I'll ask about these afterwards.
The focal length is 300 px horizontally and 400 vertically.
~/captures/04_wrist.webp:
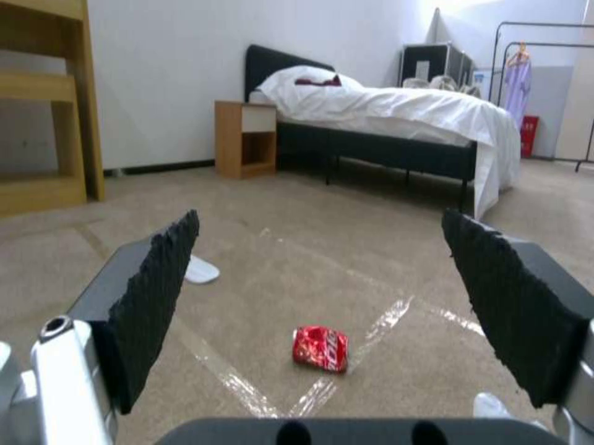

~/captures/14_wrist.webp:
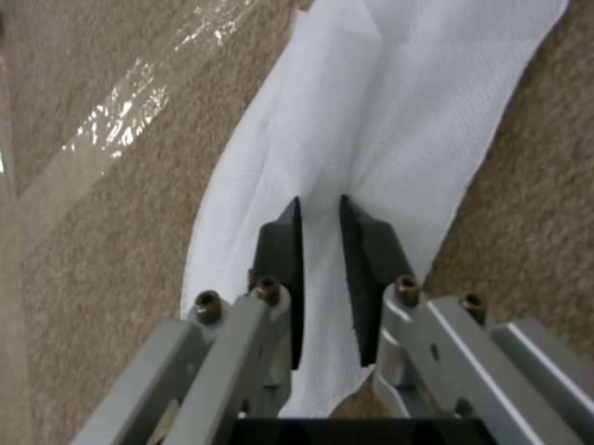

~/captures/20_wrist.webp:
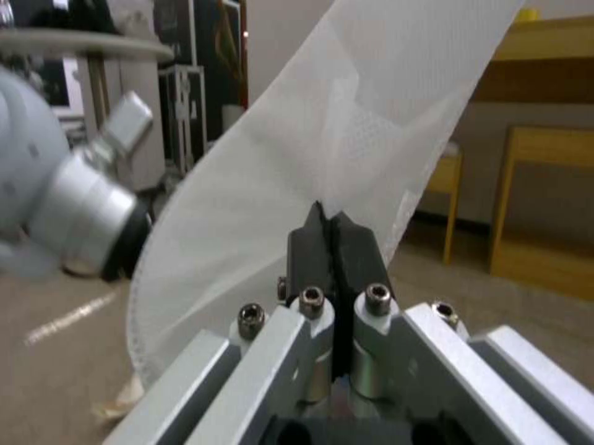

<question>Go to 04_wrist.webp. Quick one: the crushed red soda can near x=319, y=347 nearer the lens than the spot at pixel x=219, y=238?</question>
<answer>yes</answer>
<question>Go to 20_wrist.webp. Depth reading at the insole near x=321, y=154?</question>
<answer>Its depth is about 0.15 meters.</answer>
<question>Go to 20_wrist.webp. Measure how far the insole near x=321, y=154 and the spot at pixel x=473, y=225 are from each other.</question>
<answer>About 1.90 meters, straight-line.</answer>
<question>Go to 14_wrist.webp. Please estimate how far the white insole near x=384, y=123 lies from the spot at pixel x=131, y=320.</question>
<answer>I'd say 0.15 meters.</answer>
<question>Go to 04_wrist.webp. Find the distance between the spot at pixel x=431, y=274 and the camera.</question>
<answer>Roughly 1.15 meters from the viewpoint.</answer>
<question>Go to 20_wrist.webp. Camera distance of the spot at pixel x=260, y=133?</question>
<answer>Maybe 0.16 meters.</answer>
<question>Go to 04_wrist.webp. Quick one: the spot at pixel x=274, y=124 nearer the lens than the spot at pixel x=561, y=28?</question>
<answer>yes</answer>
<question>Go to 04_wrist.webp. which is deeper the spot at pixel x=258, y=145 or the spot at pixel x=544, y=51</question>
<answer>The spot at pixel x=544, y=51, I'd say.</answer>
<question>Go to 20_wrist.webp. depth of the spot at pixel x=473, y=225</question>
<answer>Maybe 1.75 meters.</answer>
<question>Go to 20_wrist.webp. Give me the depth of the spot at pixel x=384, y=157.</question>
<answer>Somewhere near 0.14 meters.</answer>
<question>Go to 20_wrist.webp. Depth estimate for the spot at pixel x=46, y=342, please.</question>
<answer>About 0.96 meters.</answer>
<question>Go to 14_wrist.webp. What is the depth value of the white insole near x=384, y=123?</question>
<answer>About 0.12 meters from the camera.</answer>
